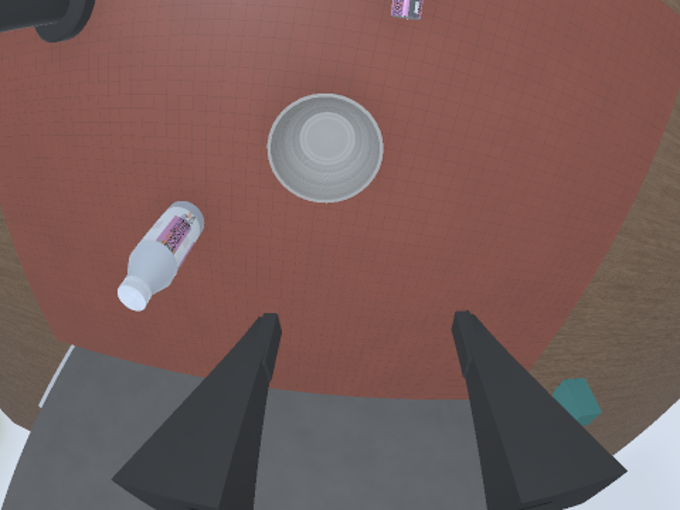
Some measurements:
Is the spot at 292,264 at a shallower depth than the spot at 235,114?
Nope.
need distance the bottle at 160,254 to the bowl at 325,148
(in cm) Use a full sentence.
As the crow flies, the bottle at 160,254 to the bowl at 325,148 is 18.7 centimetres.
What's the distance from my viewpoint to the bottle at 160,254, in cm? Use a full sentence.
The bottle at 160,254 lies at roughly 29.6 centimetres from the camera.
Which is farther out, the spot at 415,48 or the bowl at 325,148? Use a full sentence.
Of the spot at 415,48 and the bowl at 325,148, the camera is farther from the bowl at 325,148.
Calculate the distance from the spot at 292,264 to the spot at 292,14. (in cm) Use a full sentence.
A string stretched from the spot at 292,264 to the spot at 292,14 would measure 27.5 centimetres.
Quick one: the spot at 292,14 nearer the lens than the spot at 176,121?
Yep.
